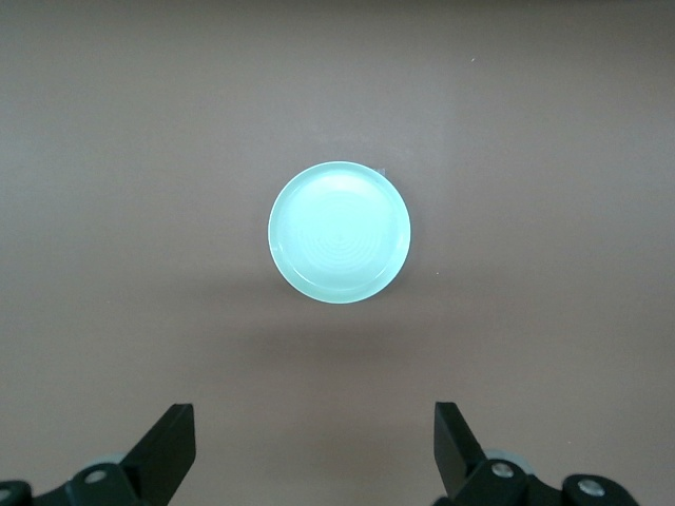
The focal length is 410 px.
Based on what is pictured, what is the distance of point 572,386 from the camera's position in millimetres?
580

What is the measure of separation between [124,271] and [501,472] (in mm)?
556

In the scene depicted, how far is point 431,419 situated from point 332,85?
1.561ft

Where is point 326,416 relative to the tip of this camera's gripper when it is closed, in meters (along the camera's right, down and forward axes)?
(-0.010, 0.165, 0.416)

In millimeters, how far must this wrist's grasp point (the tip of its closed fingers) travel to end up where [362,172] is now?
403

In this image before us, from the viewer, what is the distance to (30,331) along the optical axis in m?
0.556

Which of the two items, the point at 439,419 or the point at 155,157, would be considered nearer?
the point at 439,419

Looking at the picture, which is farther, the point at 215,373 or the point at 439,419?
the point at 215,373

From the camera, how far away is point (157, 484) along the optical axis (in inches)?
4.77

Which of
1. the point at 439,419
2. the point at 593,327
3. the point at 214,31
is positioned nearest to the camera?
the point at 439,419

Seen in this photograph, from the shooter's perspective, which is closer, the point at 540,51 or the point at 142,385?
the point at 540,51

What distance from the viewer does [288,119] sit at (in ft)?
1.719

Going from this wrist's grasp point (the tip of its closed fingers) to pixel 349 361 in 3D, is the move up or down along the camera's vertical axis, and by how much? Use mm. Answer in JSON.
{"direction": "down", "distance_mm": 82}

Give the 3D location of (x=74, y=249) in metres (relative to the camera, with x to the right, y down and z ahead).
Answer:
(-0.356, -0.011, 0.542)

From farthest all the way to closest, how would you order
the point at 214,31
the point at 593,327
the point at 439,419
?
the point at 593,327
the point at 214,31
the point at 439,419

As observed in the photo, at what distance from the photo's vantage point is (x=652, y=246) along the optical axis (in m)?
0.553

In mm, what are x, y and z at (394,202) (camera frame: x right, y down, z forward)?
(70, -71, 530)

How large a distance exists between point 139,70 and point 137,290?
285mm

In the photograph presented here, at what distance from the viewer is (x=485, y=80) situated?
1.708 feet

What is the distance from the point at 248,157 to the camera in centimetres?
53.0

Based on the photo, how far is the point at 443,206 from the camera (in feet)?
1.779

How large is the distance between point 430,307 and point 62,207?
1.669 feet

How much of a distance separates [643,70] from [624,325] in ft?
1.114

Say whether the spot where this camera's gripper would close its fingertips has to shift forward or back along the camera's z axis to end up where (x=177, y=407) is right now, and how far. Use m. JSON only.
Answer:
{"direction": "back", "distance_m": 0.020}

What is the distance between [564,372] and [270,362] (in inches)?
16.40

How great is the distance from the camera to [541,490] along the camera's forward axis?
10.2 centimetres

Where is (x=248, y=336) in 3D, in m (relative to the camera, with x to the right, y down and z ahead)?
(-0.127, 0.109, 0.563)
